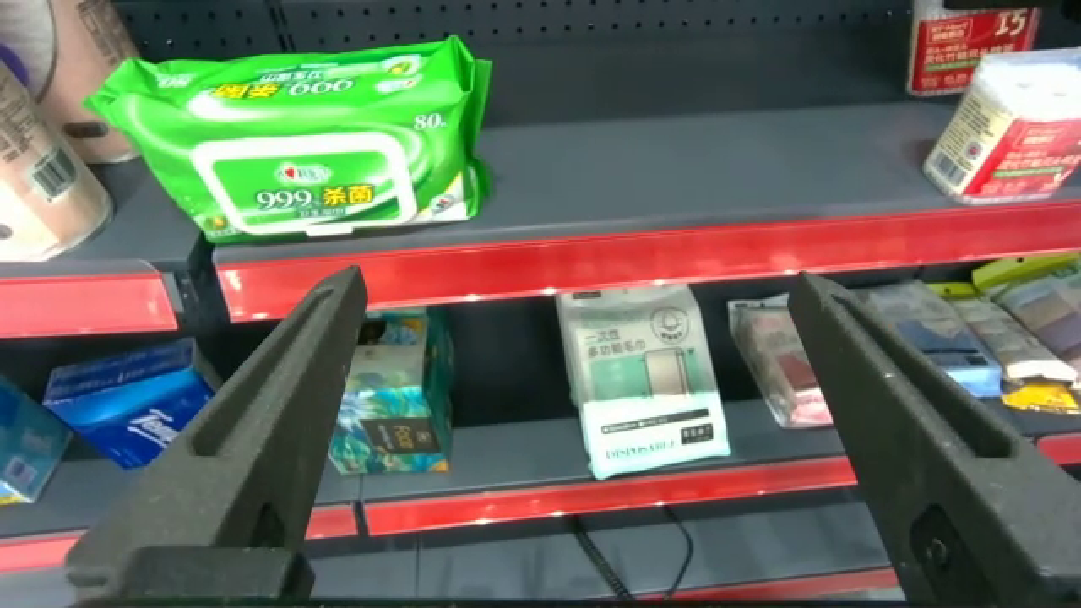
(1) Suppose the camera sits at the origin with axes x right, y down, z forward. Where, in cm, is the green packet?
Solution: -13.1, -9.5, 30.4
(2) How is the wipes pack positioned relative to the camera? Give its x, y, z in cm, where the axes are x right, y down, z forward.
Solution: 13.0, 6.4, 68.7
